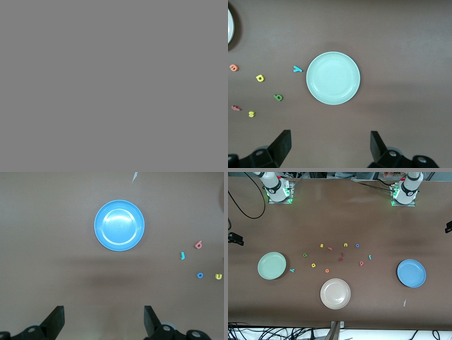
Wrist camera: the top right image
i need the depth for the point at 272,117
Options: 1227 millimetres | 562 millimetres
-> 562 millimetres
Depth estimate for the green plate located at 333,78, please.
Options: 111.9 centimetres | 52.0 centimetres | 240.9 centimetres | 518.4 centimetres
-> 52.0 centimetres
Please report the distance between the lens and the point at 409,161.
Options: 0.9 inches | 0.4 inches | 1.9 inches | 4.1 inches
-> 4.1 inches
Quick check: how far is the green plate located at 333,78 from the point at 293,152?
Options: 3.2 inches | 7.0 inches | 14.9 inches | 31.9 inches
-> 14.9 inches
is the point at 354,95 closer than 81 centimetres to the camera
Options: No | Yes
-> Yes
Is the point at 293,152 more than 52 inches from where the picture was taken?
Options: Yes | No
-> No
